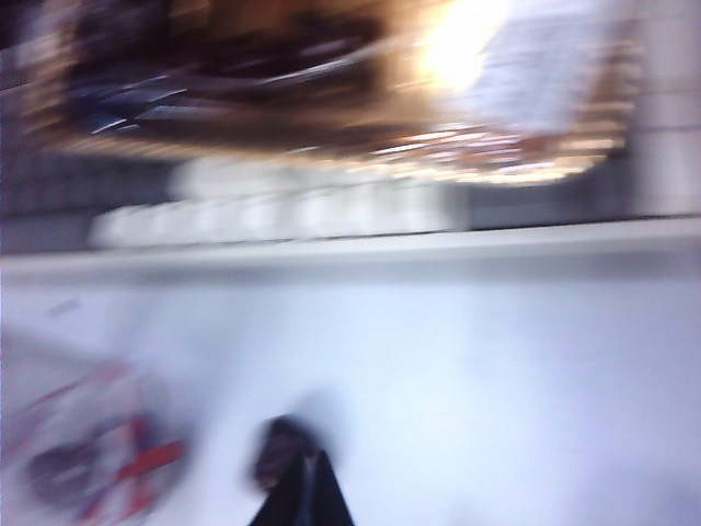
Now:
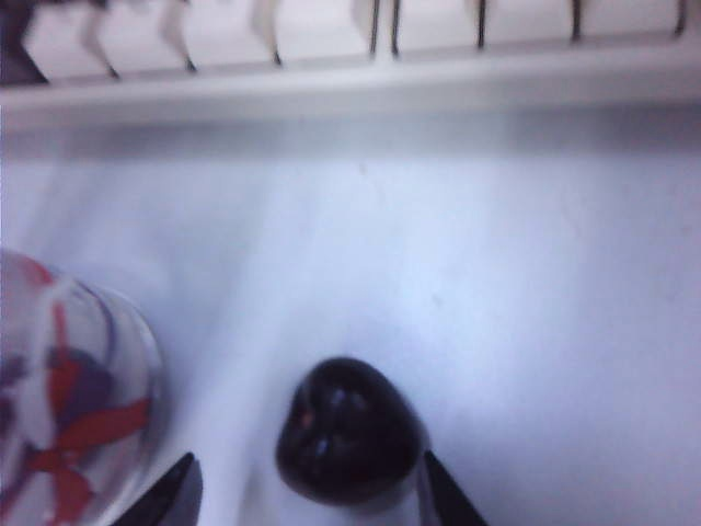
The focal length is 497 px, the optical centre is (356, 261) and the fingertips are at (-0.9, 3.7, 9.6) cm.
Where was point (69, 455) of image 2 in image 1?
[142, 470]
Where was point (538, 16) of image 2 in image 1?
[391, 224]
